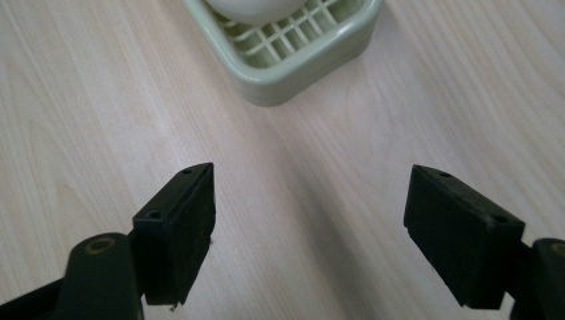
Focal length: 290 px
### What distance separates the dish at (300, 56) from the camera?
I'd estimate 13.2 centimeters.

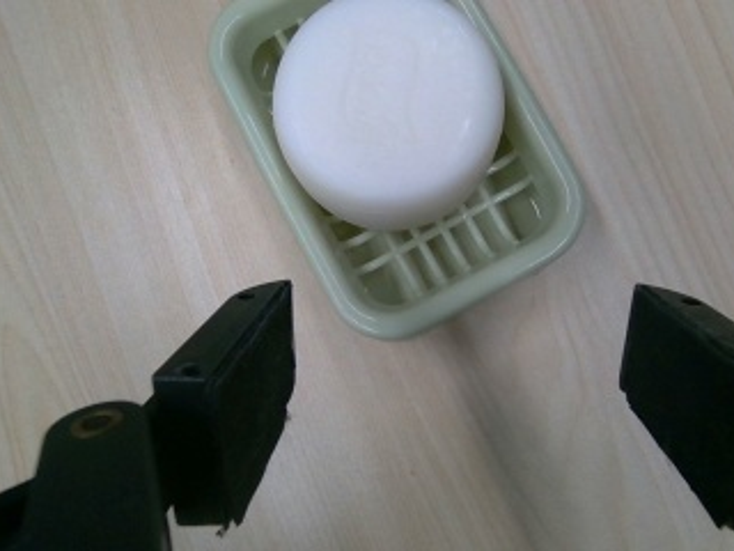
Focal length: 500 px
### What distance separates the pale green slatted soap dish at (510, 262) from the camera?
I'd estimate 14.5 centimeters.

